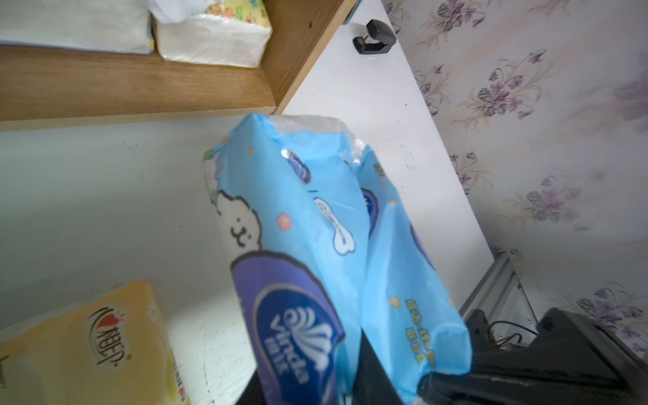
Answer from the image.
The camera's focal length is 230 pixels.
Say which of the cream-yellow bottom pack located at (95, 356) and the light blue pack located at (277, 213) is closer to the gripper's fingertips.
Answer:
That's the light blue pack.
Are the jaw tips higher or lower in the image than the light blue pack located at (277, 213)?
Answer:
In the image, the jaw tips appear lower than the light blue pack located at (277, 213).
